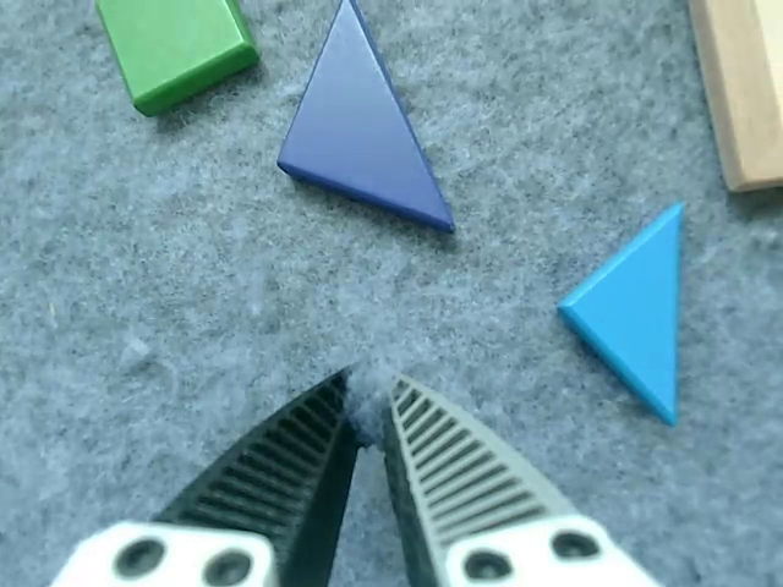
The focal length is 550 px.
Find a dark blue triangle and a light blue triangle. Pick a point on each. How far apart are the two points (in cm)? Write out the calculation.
Dark blue triangle: pixel (361, 130), depth ≈ 13.1 cm
Light blue triangle: pixel (635, 312), depth ≈ 11.7 cm
Difference in the image plane ≈ 7.3 cm
Depth difference = 13.1 - 11.7 = 1.4 cm
Total distance = √(difference in the image plane² + depth difference²) = √(7.3² + 1.4²) = 7.4 cm
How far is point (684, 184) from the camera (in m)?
0.126
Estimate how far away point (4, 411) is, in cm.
15.0
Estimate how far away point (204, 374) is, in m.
0.141
